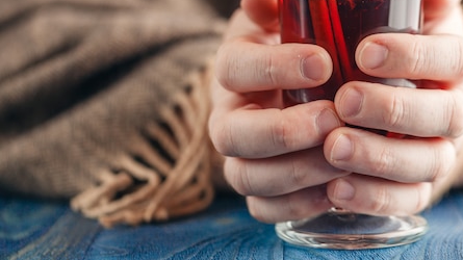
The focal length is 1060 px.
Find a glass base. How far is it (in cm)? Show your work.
Location: (352, 231)
Endpoints: (276, 232), (427, 229)
Size in pixels = sqrt((427 - 276)^2 + (232 - 229)^2) = 151 px
True size ≈ 7.6 cm
Depth = focal length * true size / size in pixels = 1060 * 7.6 / 151 = 53.4 cm
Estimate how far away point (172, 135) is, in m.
0.64
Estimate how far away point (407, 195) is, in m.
0.53
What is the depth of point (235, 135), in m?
0.51
